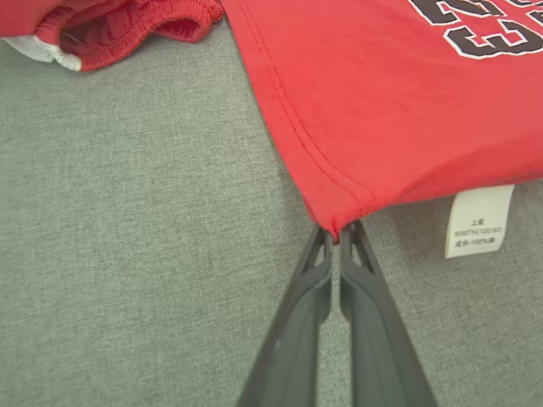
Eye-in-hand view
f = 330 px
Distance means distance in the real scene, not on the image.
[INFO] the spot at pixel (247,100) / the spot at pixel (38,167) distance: 10.7cm.
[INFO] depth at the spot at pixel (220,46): 20.8cm.
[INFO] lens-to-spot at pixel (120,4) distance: 19.0cm.
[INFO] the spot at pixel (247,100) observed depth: 18.6cm.
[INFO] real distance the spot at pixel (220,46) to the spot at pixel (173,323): 16.2cm.
